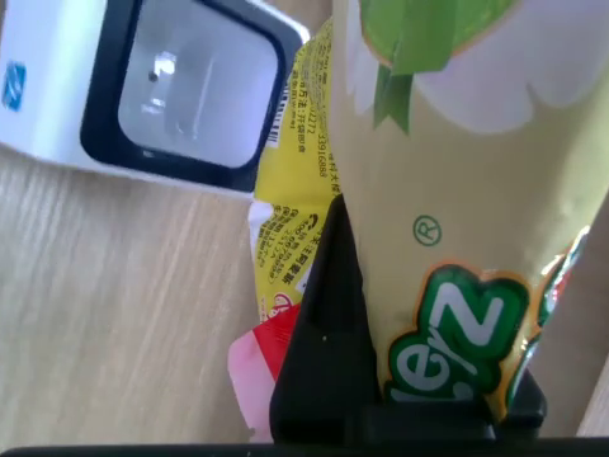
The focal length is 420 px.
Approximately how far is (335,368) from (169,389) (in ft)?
0.852

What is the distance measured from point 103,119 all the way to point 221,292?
160 millimetres

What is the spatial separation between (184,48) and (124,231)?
0.115 metres

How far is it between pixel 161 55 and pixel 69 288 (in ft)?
0.449

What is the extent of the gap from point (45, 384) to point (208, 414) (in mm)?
128

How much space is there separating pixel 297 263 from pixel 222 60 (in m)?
0.105

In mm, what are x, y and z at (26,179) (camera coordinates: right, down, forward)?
(-125, -22, 198)

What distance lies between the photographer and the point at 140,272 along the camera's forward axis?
0.827 ft

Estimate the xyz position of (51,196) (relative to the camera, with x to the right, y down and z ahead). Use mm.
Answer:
(-119, -15, 207)

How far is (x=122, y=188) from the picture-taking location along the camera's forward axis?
22.6 cm

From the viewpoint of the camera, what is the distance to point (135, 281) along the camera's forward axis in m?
0.252

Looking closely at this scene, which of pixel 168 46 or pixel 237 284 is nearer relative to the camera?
pixel 168 46

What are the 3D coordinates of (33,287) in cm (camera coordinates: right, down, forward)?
(-13.3, 2.9, 21.6)

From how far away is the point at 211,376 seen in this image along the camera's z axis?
317 millimetres

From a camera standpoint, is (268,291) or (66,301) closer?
(268,291)

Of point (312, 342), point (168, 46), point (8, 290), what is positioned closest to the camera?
point (312, 342)

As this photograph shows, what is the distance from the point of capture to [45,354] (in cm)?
23.2

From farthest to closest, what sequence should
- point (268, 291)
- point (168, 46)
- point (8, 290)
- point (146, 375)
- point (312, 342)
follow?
point (146, 375) → point (8, 290) → point (168, 46) → point (268, 291) → point (312, 342)

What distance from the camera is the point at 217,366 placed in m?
0.318

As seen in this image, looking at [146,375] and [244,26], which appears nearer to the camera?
[244,26]

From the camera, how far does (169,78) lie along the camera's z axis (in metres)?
0.164

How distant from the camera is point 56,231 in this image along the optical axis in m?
0.214

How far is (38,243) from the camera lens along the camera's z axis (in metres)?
0.211
